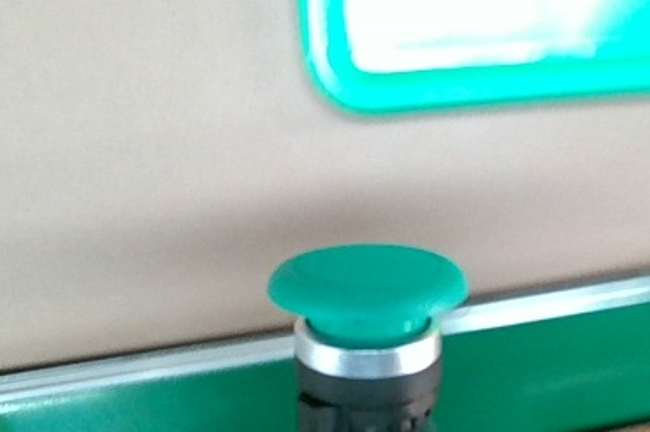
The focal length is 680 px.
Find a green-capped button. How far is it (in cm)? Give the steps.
Position in the image: (366, 297)
Edge pixels: (269, 295), (464, 295)
Apparent span = 464 − 269 = 195 px
Physical span ≈ 3.8 cm
Distance = focal length × physical span / apparent span = 680 × 3.8 / 195 = 13.3 cm
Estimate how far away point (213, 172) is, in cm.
32.7
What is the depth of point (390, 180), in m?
0.33
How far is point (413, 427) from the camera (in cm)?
13.0
